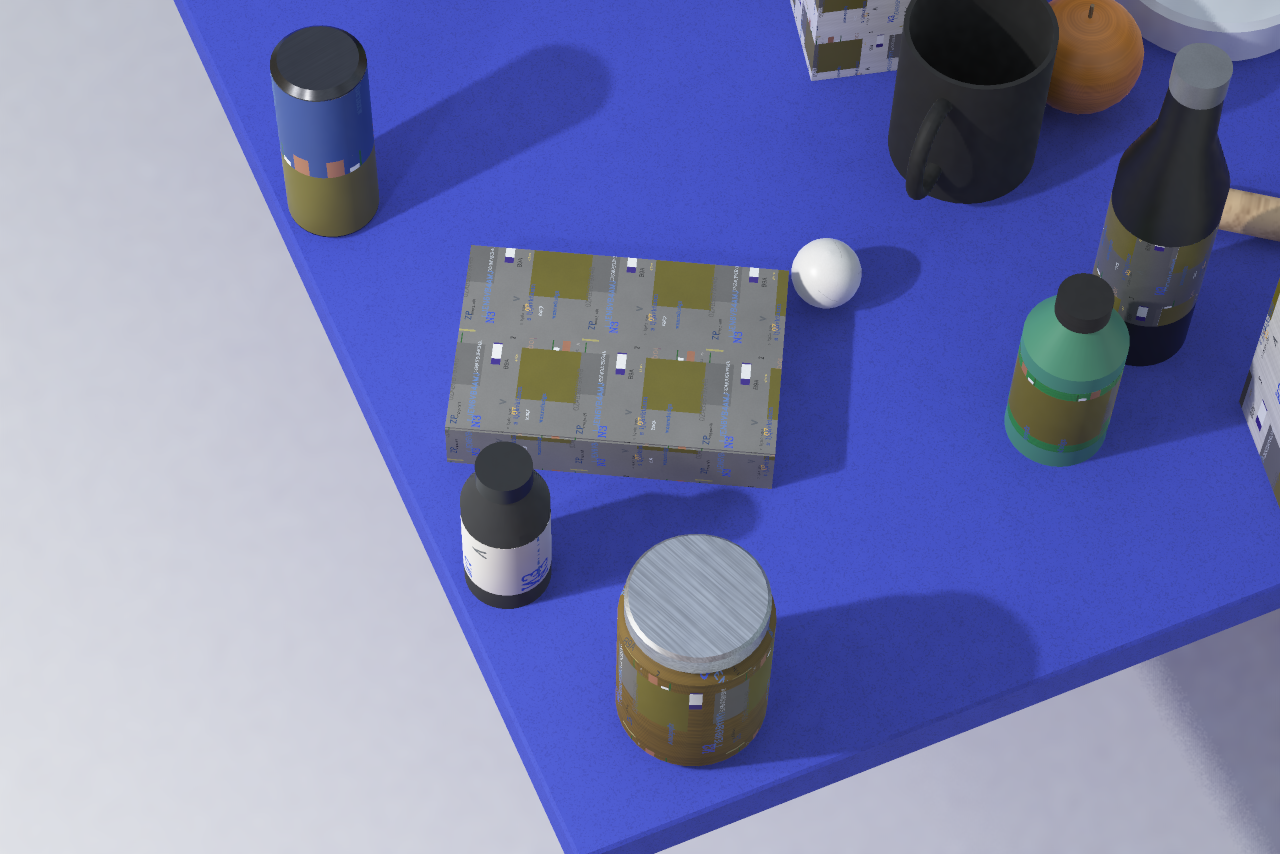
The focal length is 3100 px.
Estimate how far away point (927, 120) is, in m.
1.733
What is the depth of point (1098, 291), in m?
1.632
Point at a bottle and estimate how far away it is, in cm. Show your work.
Pixel: (1168, 208)
Edges: (1113, 188), (1220, 219)
Apparent size = sqrt((1220 - 1113)**2 + (219 - 188)**2) = 111 px
Actual size ~ 5.9 cm
Depth = focal length * actual size / apparent size = 3100 * 5.9 / 111 = 164.8 cm
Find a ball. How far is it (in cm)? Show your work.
Pixel: (826, 273)
Edges: (802, 298), (850, 249)
Apparent size = sqrt((850 - 802)**2 + (298 - 249)**2) = 69 px
Actual size ~ 3.9 cm
Depth = focal length * actual size / apparent size = 3100 * 3.9 / 69 = 175.2 cm
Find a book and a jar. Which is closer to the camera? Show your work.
Book: at (620, 365), depth ~ 170.9 cm
Jar: at (694, 650), depth ~ 152.3 cm
Depths: 152.3 < 170.9
Answer: jar
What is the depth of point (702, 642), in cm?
152.5
